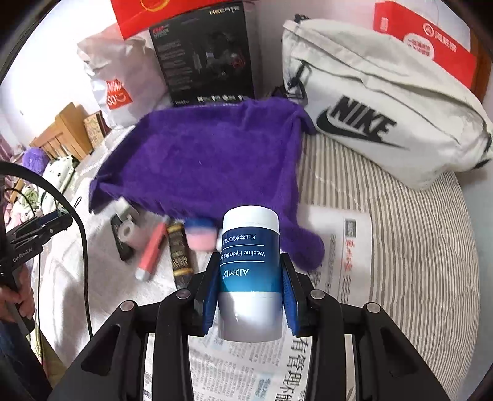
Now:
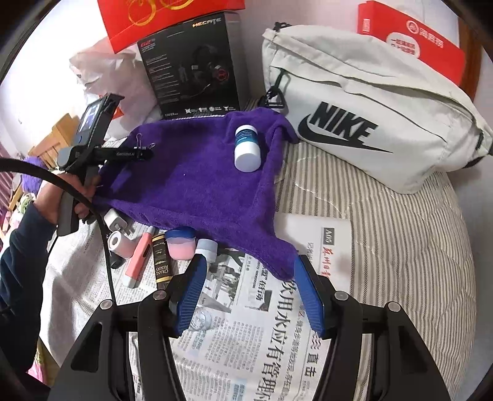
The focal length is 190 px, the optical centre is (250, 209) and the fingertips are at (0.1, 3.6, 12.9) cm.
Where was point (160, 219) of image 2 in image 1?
[176, 207]
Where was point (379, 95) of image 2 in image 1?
[398, 93]
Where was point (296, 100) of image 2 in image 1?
[317, 93]
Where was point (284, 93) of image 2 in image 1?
[305, 84]
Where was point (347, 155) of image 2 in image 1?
[364, 149]
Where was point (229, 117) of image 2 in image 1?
[246, 105]
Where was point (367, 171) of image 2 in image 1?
[382, 166]
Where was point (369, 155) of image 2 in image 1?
[386, 150]
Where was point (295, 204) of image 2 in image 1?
[317, 195]
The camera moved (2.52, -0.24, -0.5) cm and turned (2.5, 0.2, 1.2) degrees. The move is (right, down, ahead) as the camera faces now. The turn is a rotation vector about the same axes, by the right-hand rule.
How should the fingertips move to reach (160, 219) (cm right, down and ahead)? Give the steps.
Same point in image 1: (176, 207)
Lens distortion: too large to triangulate
Estimated depth ≈ 20.6 cm
Right of the camera ≈ -10.6 cm
Down from the camera ≈ 1.1 cm
From the fingertips = (right, down, depth) - fingertips = (-10.6, 1.1, 20.6) - (0.1, 3.6, 12.9) = (-10.7, -2.5, 7.7) cm
Would the fingertips close on that exact spot? no
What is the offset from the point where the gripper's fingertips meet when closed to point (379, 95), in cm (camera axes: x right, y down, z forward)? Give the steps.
Same point in image 1: (398, 93)
Lens distortion: too large to triangulate
Estimated depth ≈ 16.3 cm
Right of the camera ≈ 16.0 cm
Down from the camera ≈ -14.2 cm
From the fingertips = (right, down, depth) - fingertips = (16.0, -14.2, 16.3) - (0.1, 3.6, 12.9) = (15.9, -17.8, 3.4) cm
Would the fingertips close on that exact spot? no
